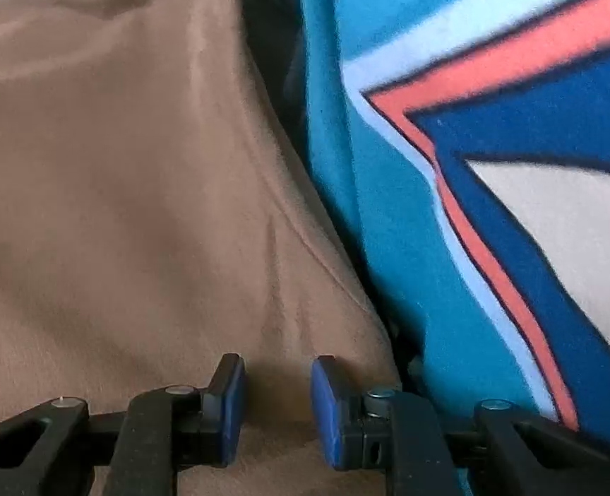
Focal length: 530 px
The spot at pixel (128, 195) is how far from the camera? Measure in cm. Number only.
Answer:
19.6
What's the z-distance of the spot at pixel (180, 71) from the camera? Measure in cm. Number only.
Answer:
22.5
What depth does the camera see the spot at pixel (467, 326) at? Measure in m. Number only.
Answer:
0.133
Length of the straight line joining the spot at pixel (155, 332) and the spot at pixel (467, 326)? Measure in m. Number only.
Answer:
0.099
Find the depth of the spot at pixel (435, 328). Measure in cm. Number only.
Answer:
15.2
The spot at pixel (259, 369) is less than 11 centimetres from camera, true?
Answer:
no
